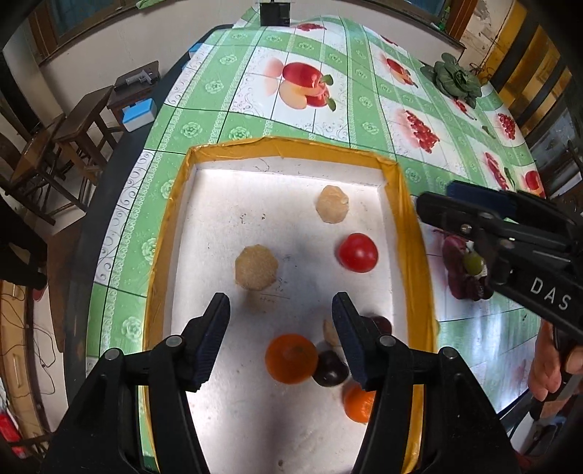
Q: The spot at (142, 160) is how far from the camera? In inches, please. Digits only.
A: 7.0
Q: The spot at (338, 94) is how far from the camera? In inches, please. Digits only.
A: 9.7
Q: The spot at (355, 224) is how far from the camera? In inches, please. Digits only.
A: 7.6
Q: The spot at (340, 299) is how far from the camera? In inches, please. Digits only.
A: 4.2
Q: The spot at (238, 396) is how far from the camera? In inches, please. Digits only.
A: 5.3
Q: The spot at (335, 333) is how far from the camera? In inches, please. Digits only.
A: 6.0
